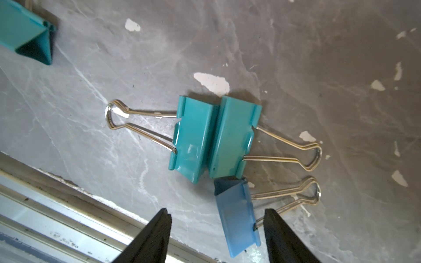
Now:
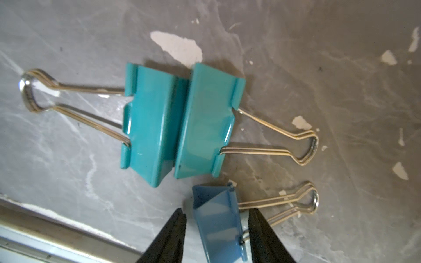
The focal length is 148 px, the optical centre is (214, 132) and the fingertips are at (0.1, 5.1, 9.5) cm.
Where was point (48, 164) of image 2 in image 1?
[114, 166]
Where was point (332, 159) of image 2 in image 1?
[335, 166]
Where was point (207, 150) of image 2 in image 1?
[233, 157]
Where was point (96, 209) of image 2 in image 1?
[144, 202]
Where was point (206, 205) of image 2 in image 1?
[225, 193]
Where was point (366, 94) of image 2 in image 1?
[361, 114]
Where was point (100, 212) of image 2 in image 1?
[147, 205]
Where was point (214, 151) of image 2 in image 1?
[238, 158]
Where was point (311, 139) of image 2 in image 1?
[316, 150]
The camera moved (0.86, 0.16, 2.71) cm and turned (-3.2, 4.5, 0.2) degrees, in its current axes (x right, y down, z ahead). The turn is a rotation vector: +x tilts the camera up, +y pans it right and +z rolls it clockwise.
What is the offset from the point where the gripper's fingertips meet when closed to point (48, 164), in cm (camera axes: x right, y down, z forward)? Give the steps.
Same point in image 1: (114, 166)
Lens distortion: small
With the camera's turn undone = (114, 166) rotated by (3.2, -4.5, -0.2) degrees = (98, 160)
Shift in x = 98 − 48 = 50 px
Pixels from centre = 98 − 214 = -116 px
Depth = (focal length × move right − pixels from centre × move ahead) ÷ shift = (148 × 0.86 − (-116) × 2.71) ÷ 50 = (127.28 − (-314.36)) ÷ 50 = 441.64 ÷ 50 = 8.8 cm
Right of the camera = (x − centre x) × depth ÷ focal length = (48 − 214) × 8.8 ÷ 148 = -9.9 cm
Down from the camera = (y − centre y) × depth ÷ focal length = (164 − 132) × 8.8 ÷ 148 = 1.9 cm
From the fingertips = (right, down, depth) − fingertips = (-9.9, 1.9, 8.8) − (0.1, 5.1, 9.5) = (-10.0, -3.2, -0.7) cm
Is that point where the fingertips would close? no
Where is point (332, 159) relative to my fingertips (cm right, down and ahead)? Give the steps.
Same point in image 1: (335, 166)
Lens distortion: small
With the camera's turn undone = (335, 166) rotated by (3.2, -4.5, -0.2) degrees = (316, 155)
Shift in x = 316 − 332 = -16 px
Pixels from centre = 316 − 214 = 102 px
Depth = (focal length × move right − pixels from centre × move ahead) ÷ shift = (148 × 0.86 − 102 × 2.71) ÷ (-16) = (127.28 − 276.42) ÷ (-16) = -149.14 ÷ (-16) = 9.3 cm
Right of the camera = (x − centre x) × depth ÷ focal length = (332 − 214) × 9.3 ÷ 148 = 7.4 cm
Down from the camera = (y − centre y) × depth ÷ focal length = (159 − 132) × 9.3 ÷ 148 = 1.7 cm
From the fingertips = (right, down, depth) − fingertips = (7.4, 1.7, 9.3) − (0.1, 5.1, 9.5) = (7.3, -3.4, -0.2) cm
Is that point where the fingertips would close? no
